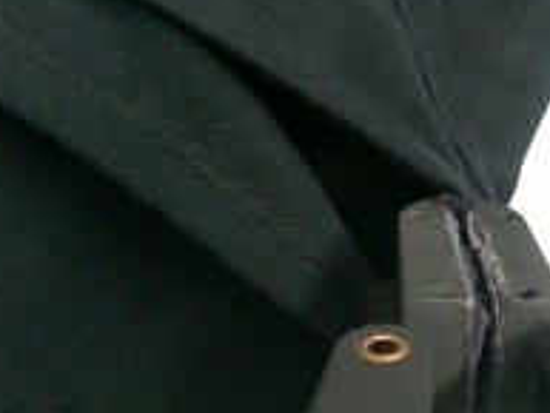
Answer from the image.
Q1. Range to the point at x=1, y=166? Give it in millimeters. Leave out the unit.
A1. 134

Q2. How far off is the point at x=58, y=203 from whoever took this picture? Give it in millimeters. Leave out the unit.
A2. 135

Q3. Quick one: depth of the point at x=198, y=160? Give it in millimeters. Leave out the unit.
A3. 101

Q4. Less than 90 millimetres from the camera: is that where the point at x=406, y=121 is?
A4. Nope

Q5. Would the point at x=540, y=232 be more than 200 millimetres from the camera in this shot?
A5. Nope

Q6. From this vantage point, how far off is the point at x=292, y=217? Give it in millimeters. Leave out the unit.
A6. 98

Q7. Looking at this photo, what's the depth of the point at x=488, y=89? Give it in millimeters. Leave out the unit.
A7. 161

